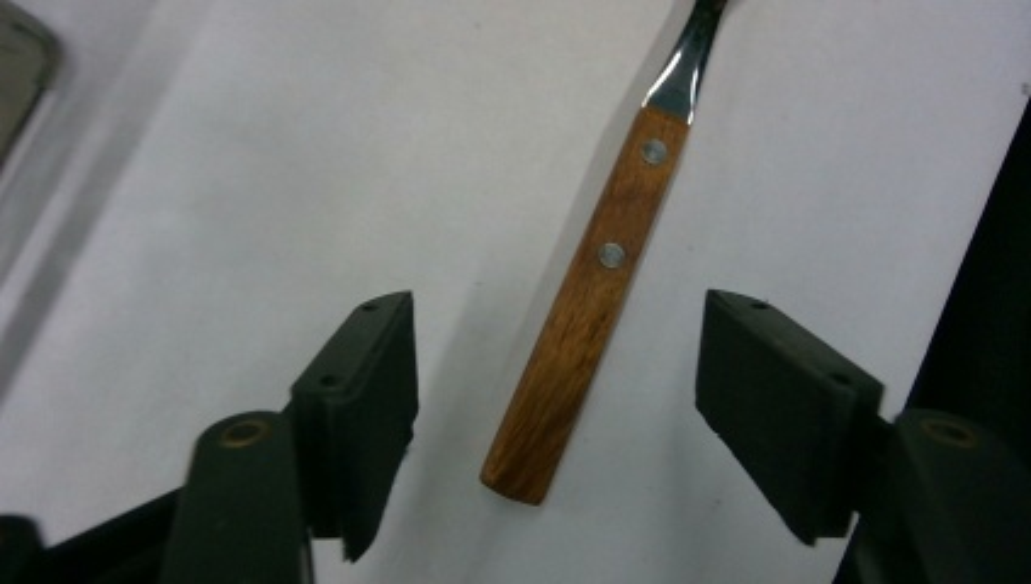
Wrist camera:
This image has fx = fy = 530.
Operator: Report the longest visible dimension of the riveted wooden handle.
Robot: 0.104 m
Operator: Find the true width of the riveted wooden handle.
Robot: 0.016 m
Operator: How far from the camera would you say the riveted wooden handle is?
Robot: 0.128 m
